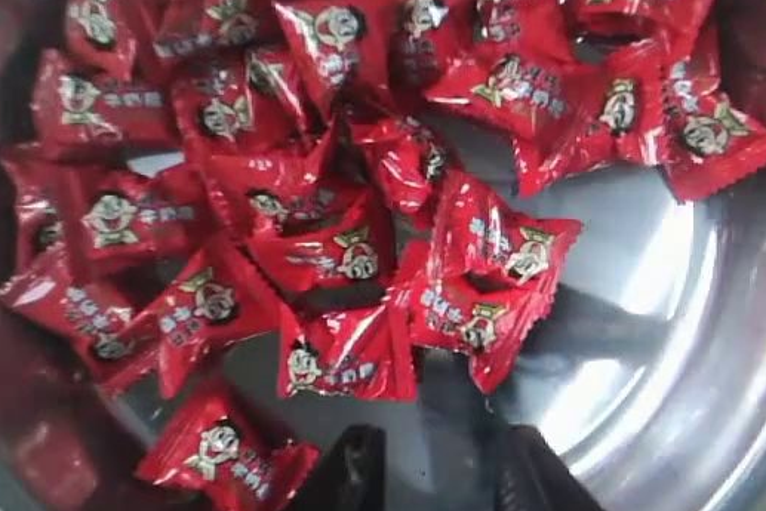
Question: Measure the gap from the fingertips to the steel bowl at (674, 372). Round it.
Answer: The steel bowl at (674, 372) sits 10 cm from the gripper's fingertips.

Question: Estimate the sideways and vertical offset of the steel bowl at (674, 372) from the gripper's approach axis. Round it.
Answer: The in-plane displacement from the gripper axis to the steel bowl at (674, 372) amounts to 6 cm right and 2 cm down.

